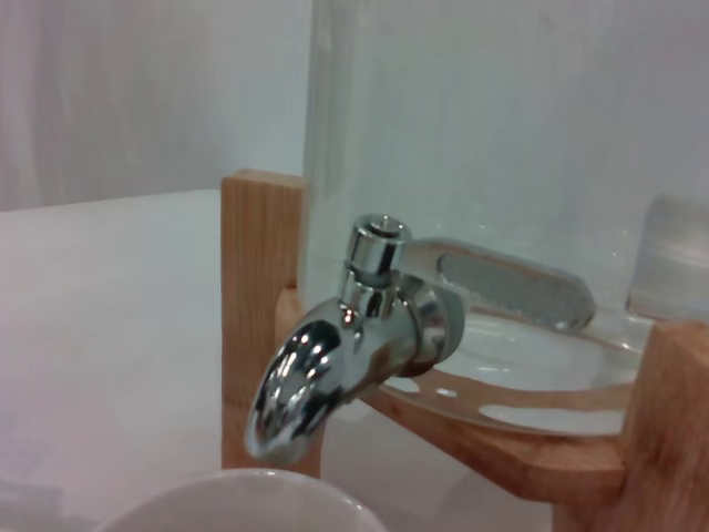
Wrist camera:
What is the Euclidean distance between the spot at (x=478, y=442) and the faucet at (x=343, y=367) (centimeters)? Number only.
5.5
The spot at (x=635, y=466) closer than the spot at (x=30, y=285)?
yes
What's the difference between how far the spot at (x=478, y=442) is and how far the faucet at (x=343, y=367) is from the camera (centimeters)? Number only.
2.9
Out of the spot at (x=267, y=333) and the spot at (x=140, y=164), which is closer in?
spot at (x=267, y=333)
Straight-line distance, the spot at (x=140, y=164) to the spot at (x=30, y=285) (centimeters)? Number only.
24.8
Could you estimate how far the spot at (x=634, y=467) is from the camera (centimeters)? Number only.
18.2
How far are the spot at (x=634, y=467) and the spot at (x=267, y=333) from each other (centimeters)? Number only.
14.8
For this image, determine the depth of the spot at (x=280, y=415). Answer in centimeters. Number only.
16.7
